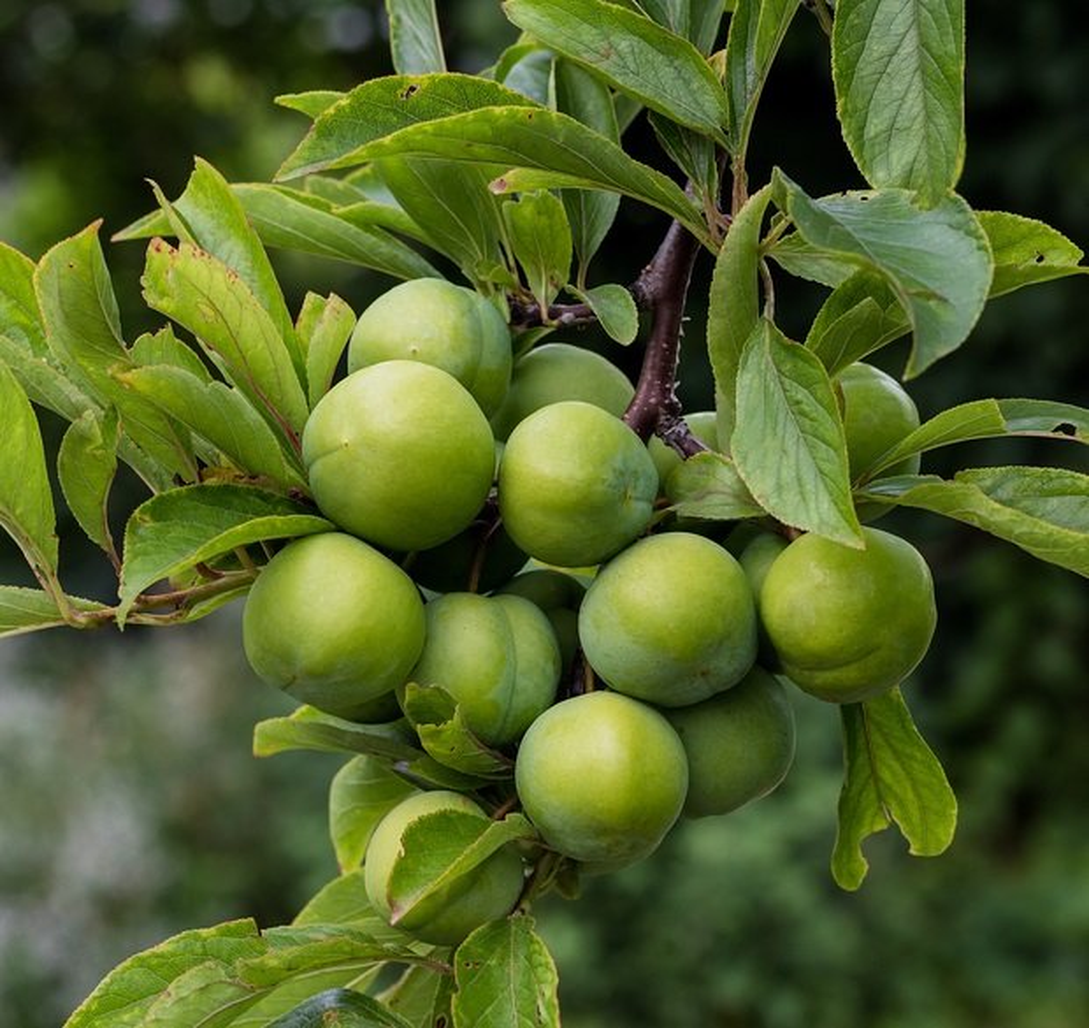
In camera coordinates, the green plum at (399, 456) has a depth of 16.7in.
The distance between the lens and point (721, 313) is 16.5in.
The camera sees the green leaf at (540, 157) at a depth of 16.6in.
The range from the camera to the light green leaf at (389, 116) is 16.3in.
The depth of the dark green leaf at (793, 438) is 16.1in.
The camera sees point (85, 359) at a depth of 17.0in.
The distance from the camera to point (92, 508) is 17.5in.
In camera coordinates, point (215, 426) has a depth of 16.8in.
